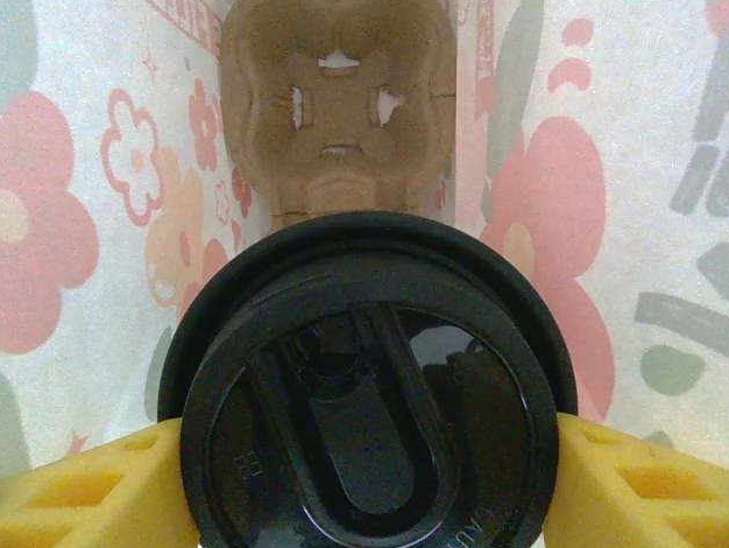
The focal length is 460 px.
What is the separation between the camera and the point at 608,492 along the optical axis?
0.064 metres

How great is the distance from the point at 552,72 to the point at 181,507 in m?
0.128

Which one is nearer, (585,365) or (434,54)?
(585,365)

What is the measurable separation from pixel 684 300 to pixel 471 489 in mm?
53

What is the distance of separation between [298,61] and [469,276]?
0.198 metres

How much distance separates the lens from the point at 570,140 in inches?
4.39

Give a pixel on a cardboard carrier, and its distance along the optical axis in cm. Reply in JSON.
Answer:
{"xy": [337, 97], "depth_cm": 24.9}

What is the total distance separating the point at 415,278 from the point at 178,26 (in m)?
0.131

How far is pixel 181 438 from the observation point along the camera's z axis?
8.3 cm

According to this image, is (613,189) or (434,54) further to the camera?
(434,54)

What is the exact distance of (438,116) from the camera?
0.210 meters

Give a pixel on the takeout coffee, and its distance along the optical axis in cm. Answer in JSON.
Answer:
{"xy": [362, 388], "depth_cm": 8.2}

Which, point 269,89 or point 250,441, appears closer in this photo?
point 250,441

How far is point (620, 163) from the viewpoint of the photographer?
98mm

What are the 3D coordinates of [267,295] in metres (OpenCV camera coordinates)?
(-0.017, 0.004, 0.080)

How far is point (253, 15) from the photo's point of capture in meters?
0.205

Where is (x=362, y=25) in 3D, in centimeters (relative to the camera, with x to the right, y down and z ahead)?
(-0.1, -12.2, 22.0)

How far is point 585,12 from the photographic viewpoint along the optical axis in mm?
101

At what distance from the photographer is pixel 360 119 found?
0.828 feet
